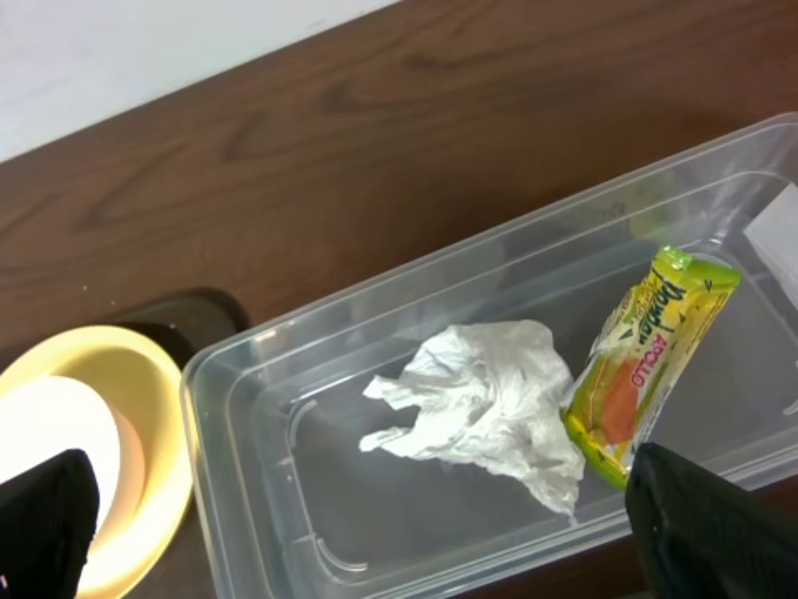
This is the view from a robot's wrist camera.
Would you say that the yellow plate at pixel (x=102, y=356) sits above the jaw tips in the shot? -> yes
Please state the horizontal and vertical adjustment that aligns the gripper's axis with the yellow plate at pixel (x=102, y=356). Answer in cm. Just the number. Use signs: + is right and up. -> [-17.8, -12.5]
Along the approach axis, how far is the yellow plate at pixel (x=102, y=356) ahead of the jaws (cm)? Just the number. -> 25.6
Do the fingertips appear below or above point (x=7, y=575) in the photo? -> above
